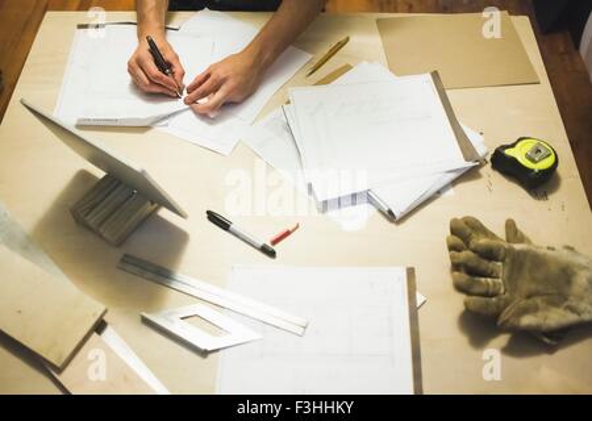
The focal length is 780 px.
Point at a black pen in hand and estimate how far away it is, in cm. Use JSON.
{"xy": [162, 63], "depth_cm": 130.6}
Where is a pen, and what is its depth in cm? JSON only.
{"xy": [240, 233], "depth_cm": 116.9}
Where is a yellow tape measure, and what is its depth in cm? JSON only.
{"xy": [526, 161], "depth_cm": 120.0}
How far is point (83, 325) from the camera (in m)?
1.080
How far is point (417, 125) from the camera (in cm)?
125.5
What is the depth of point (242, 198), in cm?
120.6
